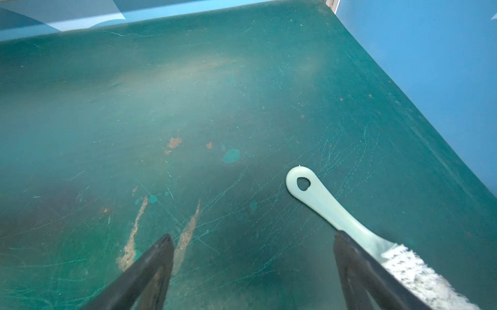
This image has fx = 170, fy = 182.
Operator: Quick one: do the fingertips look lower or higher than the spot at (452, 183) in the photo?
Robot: lower
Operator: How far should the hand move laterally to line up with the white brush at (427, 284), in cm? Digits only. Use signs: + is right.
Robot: 12.3
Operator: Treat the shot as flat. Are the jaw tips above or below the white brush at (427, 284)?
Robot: above
